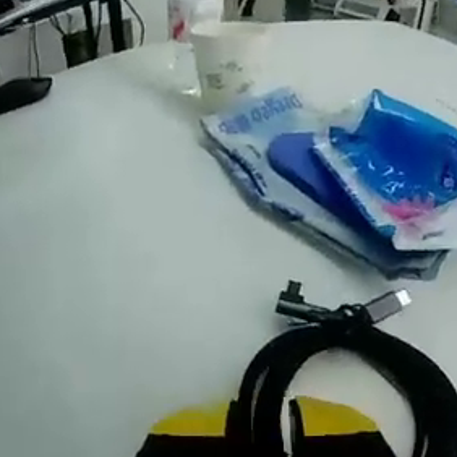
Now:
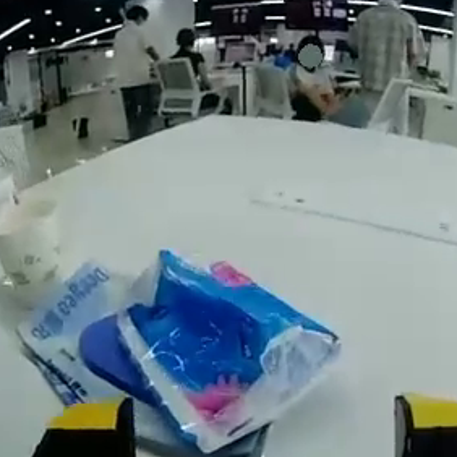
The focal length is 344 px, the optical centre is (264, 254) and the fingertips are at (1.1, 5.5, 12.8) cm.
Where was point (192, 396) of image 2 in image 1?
[385, 204]
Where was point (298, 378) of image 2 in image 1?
out of view
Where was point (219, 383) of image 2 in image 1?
[414, 200]
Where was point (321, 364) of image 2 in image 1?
out of view
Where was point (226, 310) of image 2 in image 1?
[437, 142]
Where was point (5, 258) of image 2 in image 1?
[203, 60]
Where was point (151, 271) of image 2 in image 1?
[358, 105]
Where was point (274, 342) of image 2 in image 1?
out of view
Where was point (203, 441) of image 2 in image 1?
[397, 238]
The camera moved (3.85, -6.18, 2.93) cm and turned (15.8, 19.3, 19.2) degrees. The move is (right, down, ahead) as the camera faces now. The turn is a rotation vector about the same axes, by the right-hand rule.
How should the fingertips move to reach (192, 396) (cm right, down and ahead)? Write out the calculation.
Same point in image 1: (385, 204)
Lens distortion: too large to triangulate
Depth ≈ 16.8 cm
Right of the camera ≈ -3.8 cm
Down from the camera ≈ 7.5 cm
Offset = (right, down, depth) − fingertips = (-3.8, 7.5, 16.8) − (1.1, 5.5, 12.8) = (-4.9, 2.0, 4.0) cm
Would the fingertips close on that exact spot? no
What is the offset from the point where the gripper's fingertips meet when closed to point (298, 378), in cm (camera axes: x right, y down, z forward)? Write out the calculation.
Same point in image 1: out of view, so can't triangulate
Depth ≈ 16.2 cm
Right of the camera ≈ 1.7 cm
Down from the camera ≈ 6.1 cm
Offset = (right, down, depth) − fingertips = (1.7, 6.1, 16.2) − (1.1, 5.5, 12.8) = (0.6, 0.6, 3.4) cm
Would the fingertips close on that exact spot? no
